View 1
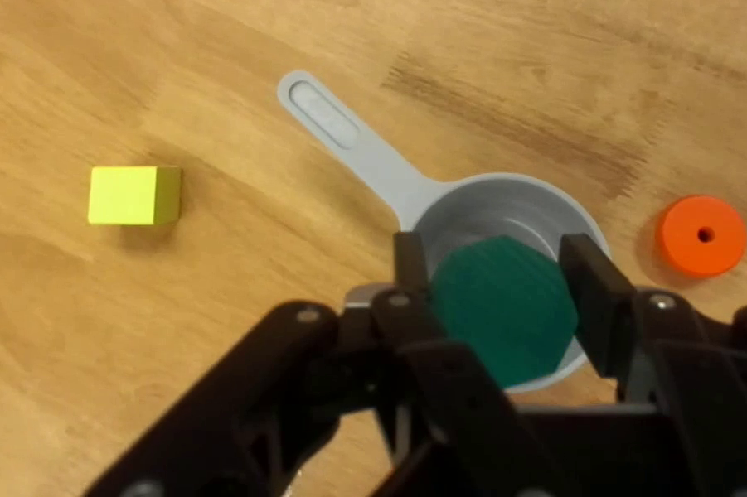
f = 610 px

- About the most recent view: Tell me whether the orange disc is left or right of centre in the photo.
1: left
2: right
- 2
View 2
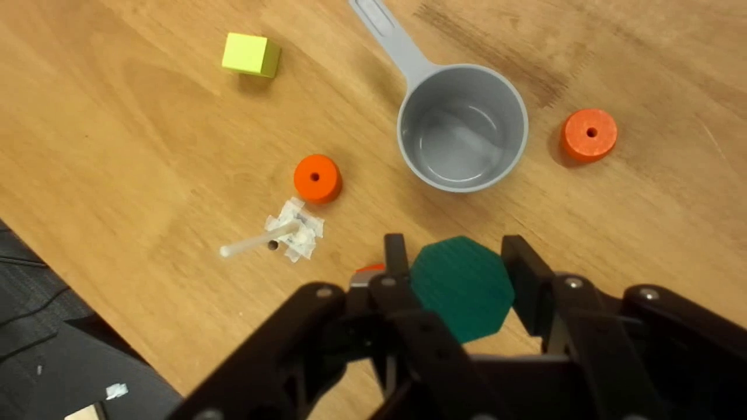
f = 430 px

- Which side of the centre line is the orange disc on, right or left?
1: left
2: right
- 2
